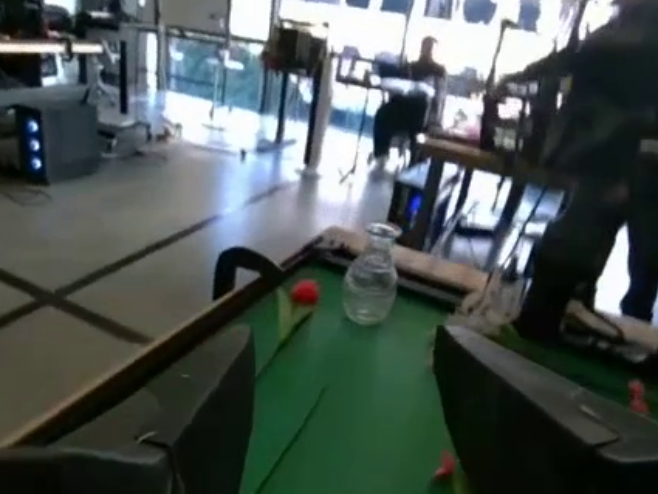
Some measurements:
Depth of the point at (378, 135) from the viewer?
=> About 4.11 m
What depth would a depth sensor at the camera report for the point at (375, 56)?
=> About 4.25 m
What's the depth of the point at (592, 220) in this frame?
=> About 0.65 m
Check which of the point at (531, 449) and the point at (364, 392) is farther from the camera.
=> The point at (364, 392)
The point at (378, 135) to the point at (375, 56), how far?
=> About 0.70 m
